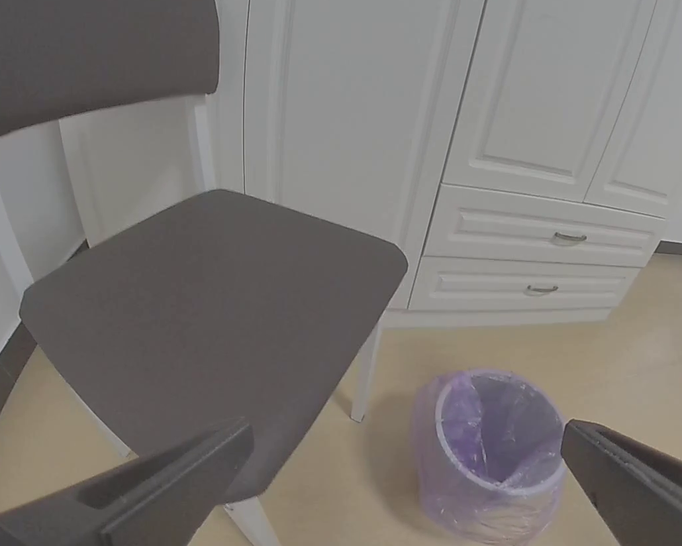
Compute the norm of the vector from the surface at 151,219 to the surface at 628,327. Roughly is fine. Around 58 inches.
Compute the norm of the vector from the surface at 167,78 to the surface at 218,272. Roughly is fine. Around 11 inches.
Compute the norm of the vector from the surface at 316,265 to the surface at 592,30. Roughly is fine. Around 28 inches.
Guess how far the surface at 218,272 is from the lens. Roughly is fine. Around 16 inches.
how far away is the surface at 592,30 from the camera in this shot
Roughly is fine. Around 19 inches.
